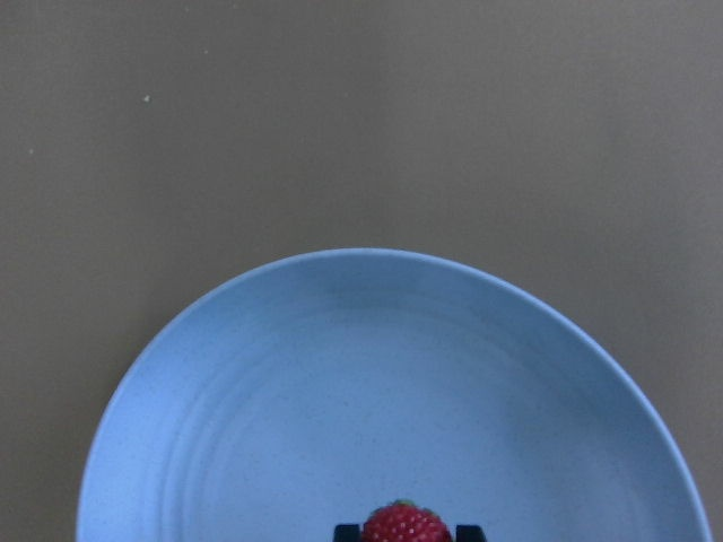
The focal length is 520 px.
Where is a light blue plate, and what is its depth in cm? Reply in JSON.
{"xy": [337, 383], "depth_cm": 21.0}
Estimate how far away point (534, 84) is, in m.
0.20
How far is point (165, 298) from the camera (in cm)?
23.3
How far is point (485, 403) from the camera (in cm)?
19.8
